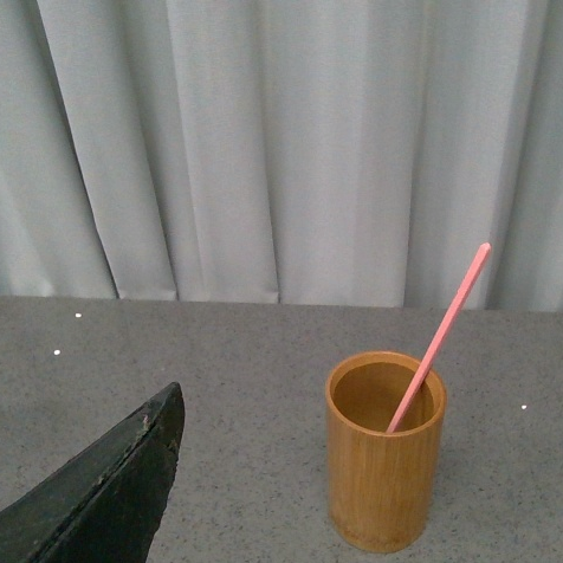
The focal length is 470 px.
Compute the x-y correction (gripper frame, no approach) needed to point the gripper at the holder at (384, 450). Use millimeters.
26 millimeters right; 162 millimeters down

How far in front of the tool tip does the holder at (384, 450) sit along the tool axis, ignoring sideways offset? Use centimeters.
12.7 centimeters

